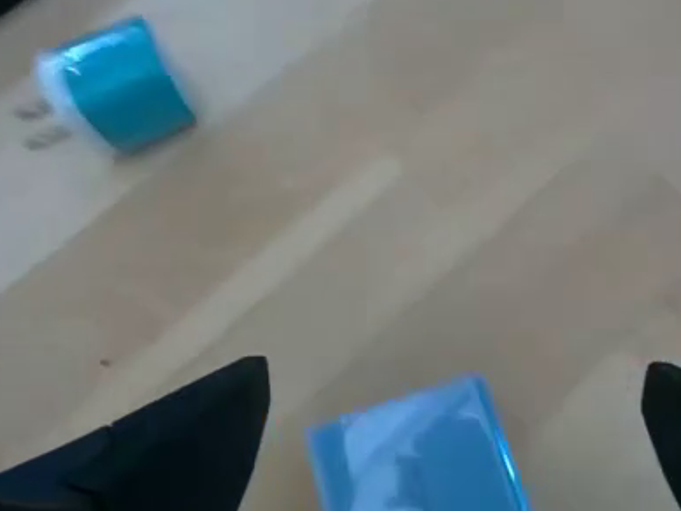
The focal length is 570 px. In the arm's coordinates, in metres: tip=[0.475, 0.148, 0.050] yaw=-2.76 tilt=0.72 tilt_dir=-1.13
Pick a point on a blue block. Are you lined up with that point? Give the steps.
Blue block: at (423, 501)
Going straight down, the gripper lands at: (450, 402)
Gap right in the picture ~ -0.006 m
Gap up in the picture ~ -0.021 m
Picture right, in the arm's axes = (cos(yaw), sin(yaw)) = (cos(-2.76), sin(-2.76)) = (-0.928, -0.372)
Picture up, in the arm's axes = (-sin(yaw), cos(yaw)) = (0.372, -0.928)
Move = gap right * picture right + gap up * picture up = -0.006 * (-0.928, -0.372) + (-0.021) * (0.372, -0.928) = (-0.002, 0.022) m
Goal = tip + move = (0.475, 0.148) + (-0.002, 0.022) = (0.473, 0.170) m
Distance to move = sqrt((-0.002)**2 + 0.022**2) = 0.022 m
Lined up (within 0.02 m)? 0.022 >= 0.02, so no
